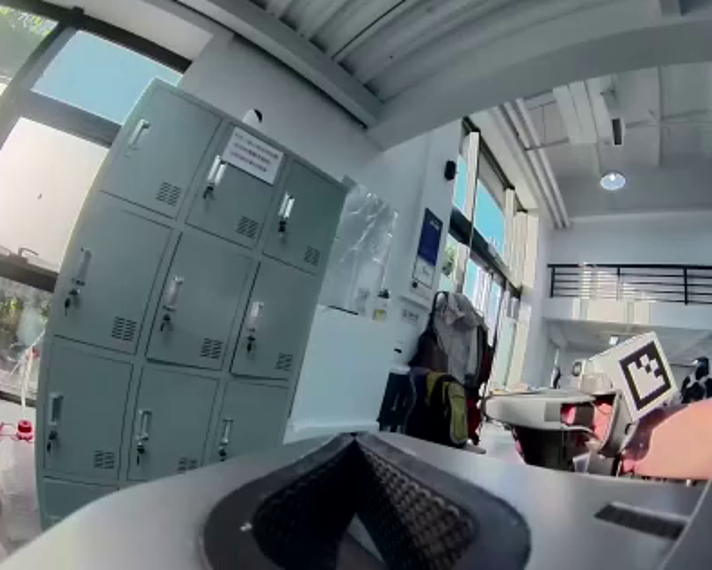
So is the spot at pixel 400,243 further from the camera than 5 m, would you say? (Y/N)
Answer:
N
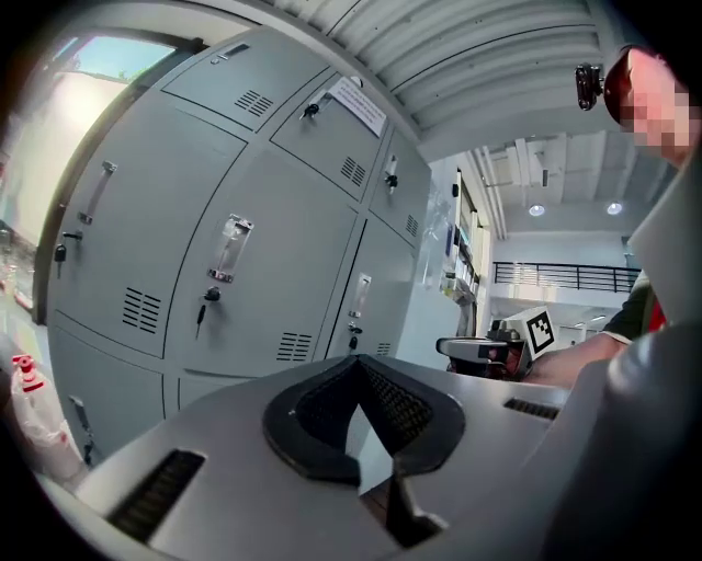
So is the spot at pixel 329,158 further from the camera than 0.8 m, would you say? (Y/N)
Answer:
N
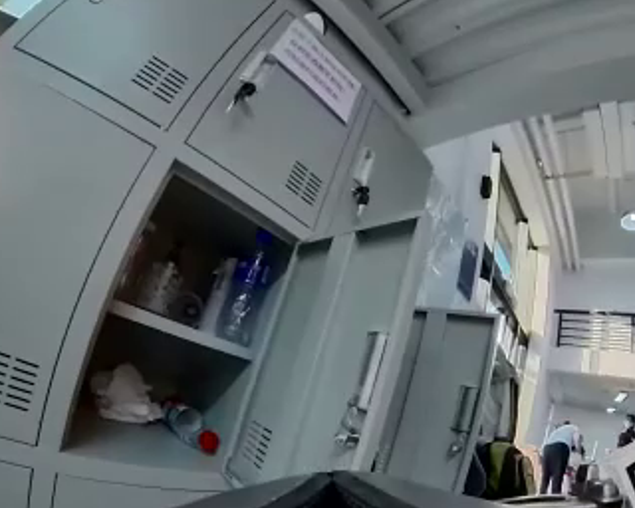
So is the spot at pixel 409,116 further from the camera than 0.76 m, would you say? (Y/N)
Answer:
Y
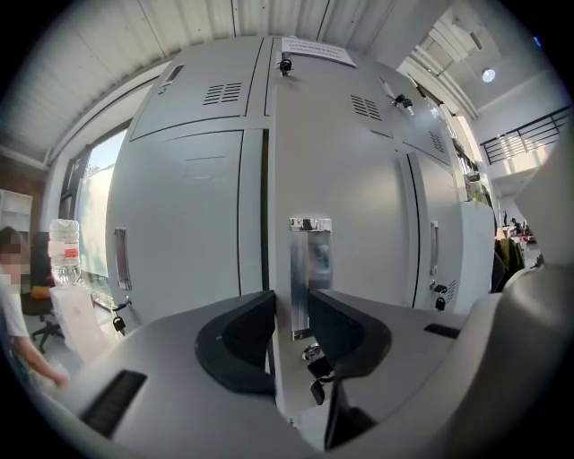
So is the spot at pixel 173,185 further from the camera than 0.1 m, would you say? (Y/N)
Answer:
Y
